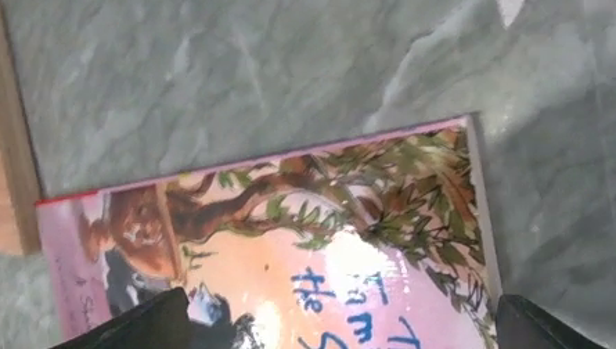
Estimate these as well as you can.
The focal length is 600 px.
Query: Ranking the surface at (281, 345) and the surface at (129, 121) by distance from the camera, which comes out farther?
Result: The surface at (129, 121).
Query: How far is the surface at (511, 86) to the surface at (381, 182)?
Result: Approximately 4.2 cm.
Query: Would the surface at (215, 287) be more than 45 cm from the camera in this shot? (Y/N)
Result: N.
Query: What's the camera's distance to the surface at (381, 182)?
Result: Approximately 16.1 cm.
